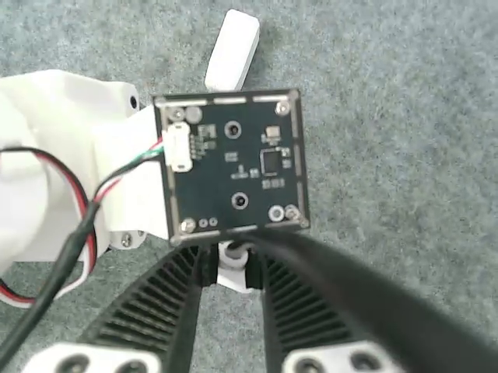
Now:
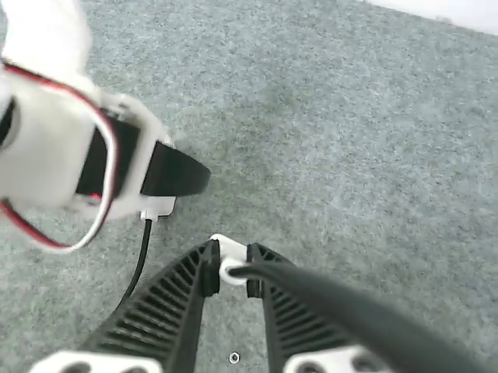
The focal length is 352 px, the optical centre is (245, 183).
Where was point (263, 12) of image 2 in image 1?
out of view
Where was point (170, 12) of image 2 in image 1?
out of view
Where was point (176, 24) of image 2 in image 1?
out of view
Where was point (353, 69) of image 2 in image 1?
out of view
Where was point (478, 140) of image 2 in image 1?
out of view
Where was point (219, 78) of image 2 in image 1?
out of view
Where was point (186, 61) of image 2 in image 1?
out of view
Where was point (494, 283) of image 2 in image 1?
out of view
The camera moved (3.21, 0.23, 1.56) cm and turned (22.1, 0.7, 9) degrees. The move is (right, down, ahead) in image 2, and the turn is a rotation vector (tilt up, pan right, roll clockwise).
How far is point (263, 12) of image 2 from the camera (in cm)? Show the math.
In image 1: out of view, so can't triangulate
Depth ≈ 31.9 cm
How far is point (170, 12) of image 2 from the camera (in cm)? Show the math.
In image 1: out of view, so can't triangulate
Depth ≈ 32.1 cm
